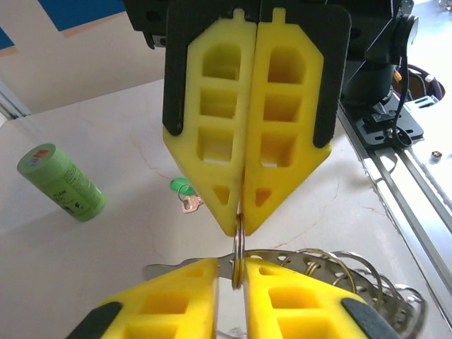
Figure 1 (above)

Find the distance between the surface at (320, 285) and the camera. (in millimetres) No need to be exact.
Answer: 72 mm
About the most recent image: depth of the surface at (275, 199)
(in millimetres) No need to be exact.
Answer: 83 mm
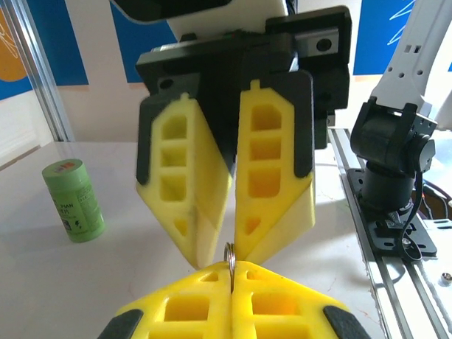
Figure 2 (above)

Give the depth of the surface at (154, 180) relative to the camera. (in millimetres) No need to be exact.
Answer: 109 mm
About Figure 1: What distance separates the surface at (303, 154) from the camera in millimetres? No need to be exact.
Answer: 81 mm
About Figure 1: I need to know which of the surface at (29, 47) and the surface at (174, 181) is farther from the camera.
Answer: The surface at (29, 47)
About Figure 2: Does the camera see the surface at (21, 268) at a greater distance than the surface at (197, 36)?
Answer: Yes
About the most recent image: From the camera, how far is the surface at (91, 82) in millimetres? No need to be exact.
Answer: 754 mm
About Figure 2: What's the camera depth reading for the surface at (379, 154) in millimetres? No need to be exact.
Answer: 344 mm
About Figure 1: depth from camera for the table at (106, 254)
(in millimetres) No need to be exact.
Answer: 340 mm
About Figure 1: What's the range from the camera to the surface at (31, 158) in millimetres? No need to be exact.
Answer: 326 mm
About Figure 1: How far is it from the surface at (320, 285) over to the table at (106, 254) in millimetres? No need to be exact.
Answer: 328 mm
